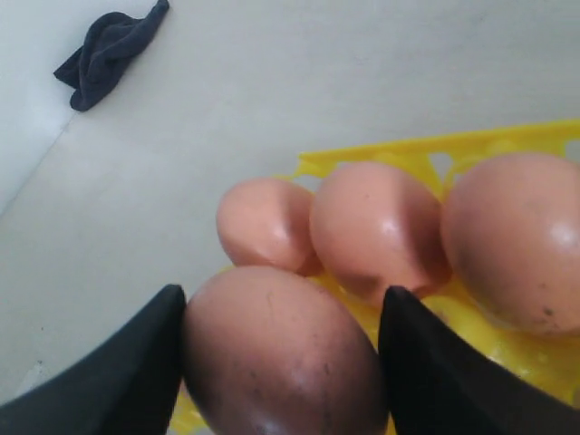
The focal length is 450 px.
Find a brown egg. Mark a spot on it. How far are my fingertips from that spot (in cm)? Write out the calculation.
Where the fingertips would meet: at (286, 317), depth ≈ 12.0 cm
Brown egg: at (281, 362), depth ≈ 8.8 cm
Ahead = object depth - fingertip depth = 8.8 - 12.0 = -3.2 cm
Right of the fingertips ≈ -0.1 cm
Down from the fingertips ≈ 0.0 cm
Straight-line distance = √(ahead² + right² + down²) = √((-3.2)² + (-0.1)² + 0.0²) = 3.2 cm
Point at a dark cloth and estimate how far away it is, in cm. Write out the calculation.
Position in the image: (118, 36)
Edges: (89, 30), (129, 62)
Size in pixels = √((129 - 89)² + (62 - 30)²) = 51 px
Real size ≈ 7.9 cm
Depth = focal length × real size / size in pixels = 450 × 7.9 / 51 = 69.7 cm
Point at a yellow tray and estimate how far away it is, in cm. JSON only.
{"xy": [411, 156], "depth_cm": 18.7}
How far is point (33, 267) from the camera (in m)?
0.487
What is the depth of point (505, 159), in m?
0.113
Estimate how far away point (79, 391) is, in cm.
7.1
